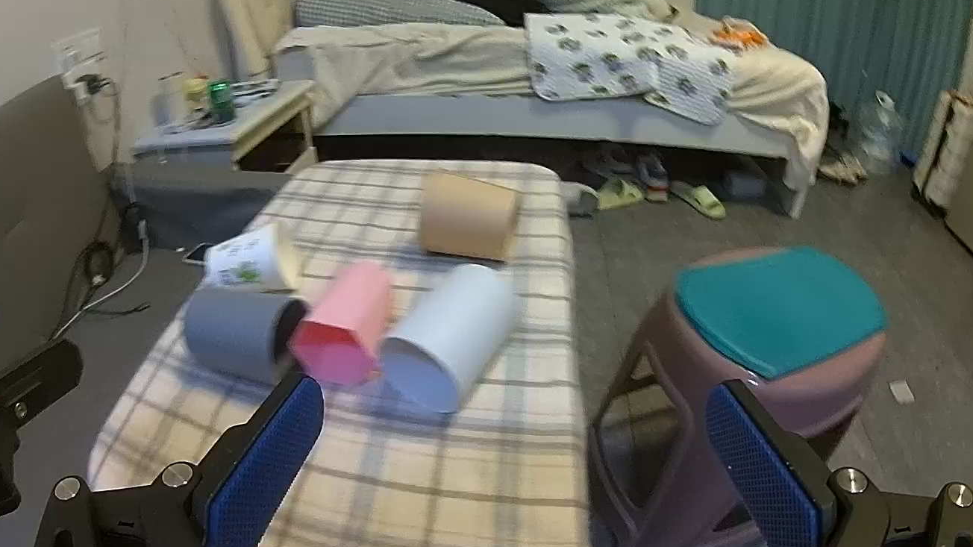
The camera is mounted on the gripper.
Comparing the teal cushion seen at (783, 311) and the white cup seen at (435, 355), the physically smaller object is the white cup.
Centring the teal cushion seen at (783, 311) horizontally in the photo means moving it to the left.
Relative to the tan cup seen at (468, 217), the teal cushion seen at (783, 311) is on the right in the image.
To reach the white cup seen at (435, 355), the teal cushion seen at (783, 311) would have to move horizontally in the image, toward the left.
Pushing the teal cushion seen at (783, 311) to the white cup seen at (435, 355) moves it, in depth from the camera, closer
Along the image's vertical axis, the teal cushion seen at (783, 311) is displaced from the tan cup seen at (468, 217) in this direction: down.
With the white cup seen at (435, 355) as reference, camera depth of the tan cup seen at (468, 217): farther.
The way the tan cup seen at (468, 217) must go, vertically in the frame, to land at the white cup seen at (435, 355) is down.
